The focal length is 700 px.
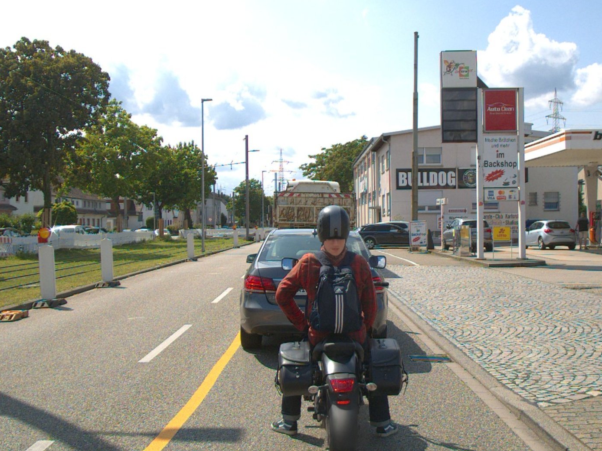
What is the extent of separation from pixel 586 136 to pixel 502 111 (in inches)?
202

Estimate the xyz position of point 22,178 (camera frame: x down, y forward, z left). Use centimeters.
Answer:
(-284, 4495, 1755)

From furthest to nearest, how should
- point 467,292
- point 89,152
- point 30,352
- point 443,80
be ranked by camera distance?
point 89,152
point 443,80
point 467,292
point 30,352

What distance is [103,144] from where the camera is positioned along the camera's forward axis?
5678cm

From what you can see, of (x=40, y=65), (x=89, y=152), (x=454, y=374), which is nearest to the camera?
(x=454, y=374)

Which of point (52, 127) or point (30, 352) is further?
point (52, 127)

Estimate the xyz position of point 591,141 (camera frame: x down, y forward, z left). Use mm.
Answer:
(-3274, 28155, -11881)

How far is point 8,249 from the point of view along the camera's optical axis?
35.2 meters

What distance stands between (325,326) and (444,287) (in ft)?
39.7

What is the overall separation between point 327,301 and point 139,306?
9969 millimetres

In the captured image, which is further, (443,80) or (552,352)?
(443,80)

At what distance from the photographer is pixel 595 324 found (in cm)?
975

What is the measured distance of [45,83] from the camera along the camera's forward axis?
3940 cm

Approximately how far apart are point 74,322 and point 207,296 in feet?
12.3

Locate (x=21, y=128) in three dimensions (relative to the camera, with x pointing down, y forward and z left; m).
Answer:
(-5.03, 38.44, 15.05)

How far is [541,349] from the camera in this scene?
8.26m

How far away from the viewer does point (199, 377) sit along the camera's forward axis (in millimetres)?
7212

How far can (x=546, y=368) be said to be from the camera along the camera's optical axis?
7.19m

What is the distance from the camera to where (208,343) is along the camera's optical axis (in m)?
9.20

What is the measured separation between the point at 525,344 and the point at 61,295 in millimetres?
10812

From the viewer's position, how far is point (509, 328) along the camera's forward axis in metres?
9.87

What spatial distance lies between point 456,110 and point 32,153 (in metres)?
25.1

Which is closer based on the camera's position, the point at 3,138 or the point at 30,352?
the point at 30,352
